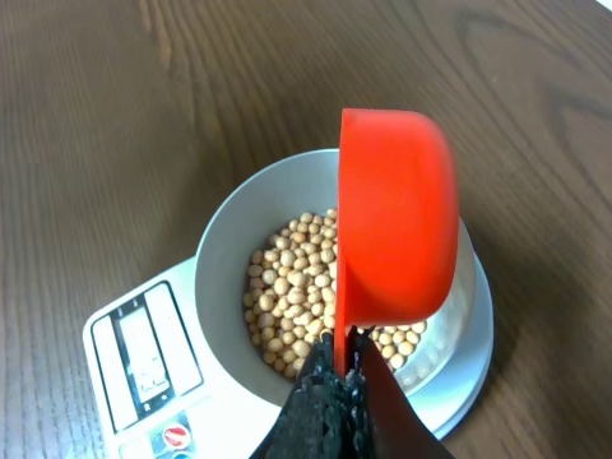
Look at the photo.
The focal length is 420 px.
Query: Check the photo: how much farther is point (7, 72) than point (471, 73)? Use inches. Just the number.
Result: 3.4
Query: Nearer to camera: point (218, 413), or point (476, 167)?
Result: point (218, 413)
Query: Which is closer to where the photo was taken from, point (167, 385) or point (22, 325)?
Result: point (167, 385)
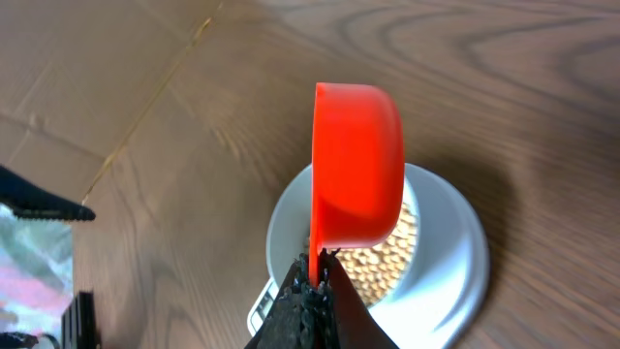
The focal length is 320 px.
Query: Check the photo: how much farther is point (175, 301) than point (382, 175)? Use inches. Just the number.
Result: 13.4
Query: Nearer to camera: point (150, 176), or point (518, 261)?
Result: point (518, 261)
Query: Which is closer to where the photo was taken from, point (17, 284) or point (576, 54)?
Result: point (576, 54)
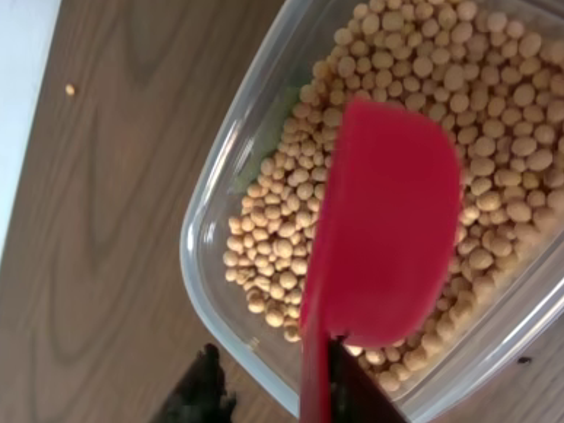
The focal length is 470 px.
Query: Check the photo: how much farther is point (73, 200) than point (451, 110)? Use inches. Just the number.
Result: 7.0
Query: Nearer to camera: point (270, 75), or point (48, 312)?
Result: point (270, 75)
Query: Which is closer to where the photo was taken from, point (515, 288) or point (232, 153)?
Result: point (515, 288)
